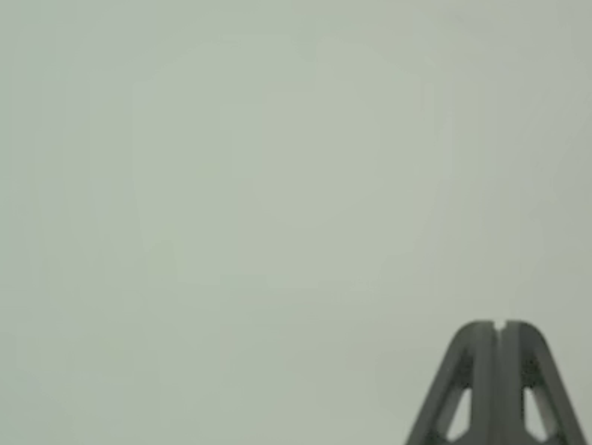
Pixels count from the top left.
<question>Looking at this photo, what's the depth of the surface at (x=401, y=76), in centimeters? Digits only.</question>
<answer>62.5</answer>
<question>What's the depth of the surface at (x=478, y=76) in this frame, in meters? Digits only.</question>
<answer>0.611</answer>
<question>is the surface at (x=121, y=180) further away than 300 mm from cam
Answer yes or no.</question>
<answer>Yes</answer>
